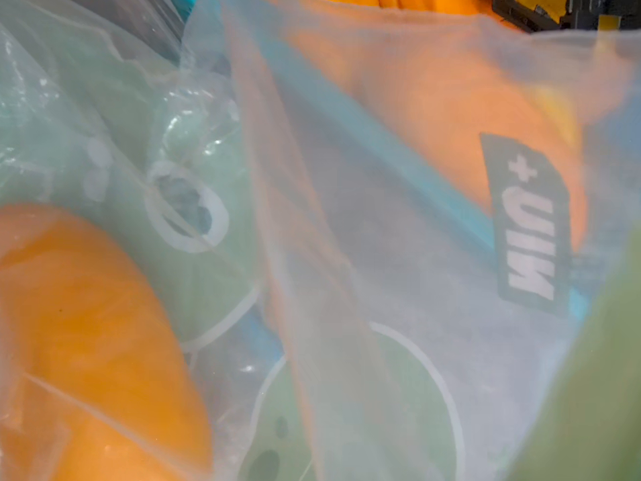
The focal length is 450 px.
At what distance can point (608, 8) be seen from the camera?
189mm

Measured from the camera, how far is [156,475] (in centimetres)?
18.9

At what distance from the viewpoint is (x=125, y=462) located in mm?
187

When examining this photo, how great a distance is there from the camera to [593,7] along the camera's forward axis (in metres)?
0.188

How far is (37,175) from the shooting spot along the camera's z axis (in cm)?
24.3

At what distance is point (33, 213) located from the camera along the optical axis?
0.752 feet

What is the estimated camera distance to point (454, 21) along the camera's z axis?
264mm

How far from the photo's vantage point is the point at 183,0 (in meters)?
0.194

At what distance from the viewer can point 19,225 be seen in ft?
0.736
